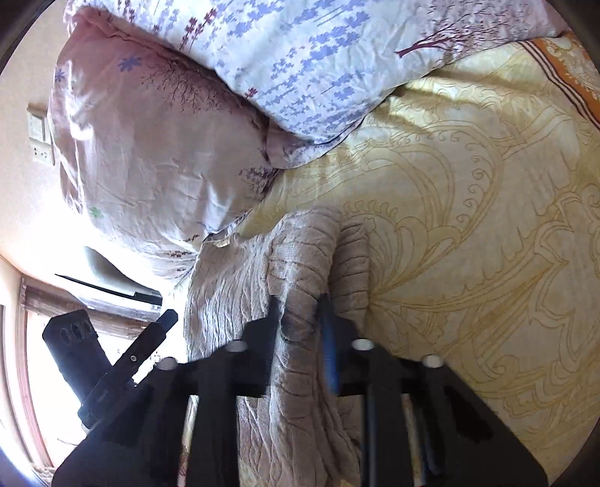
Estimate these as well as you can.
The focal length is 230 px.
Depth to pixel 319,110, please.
Roughly 0.175 metres
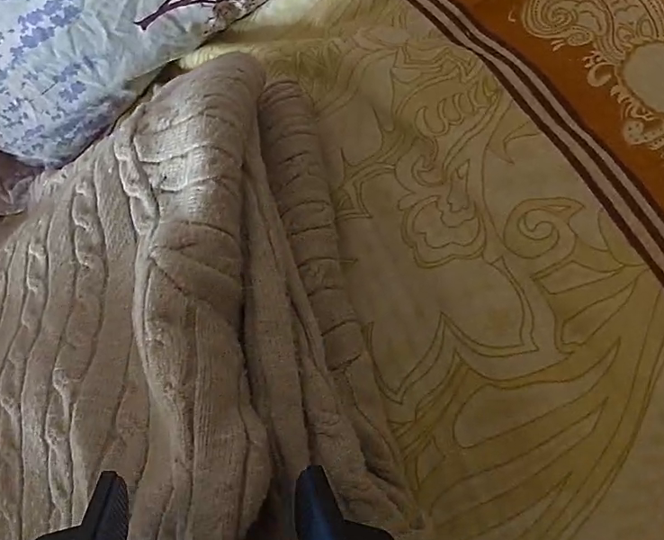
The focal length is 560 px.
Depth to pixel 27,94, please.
Roughly 0.266 metres
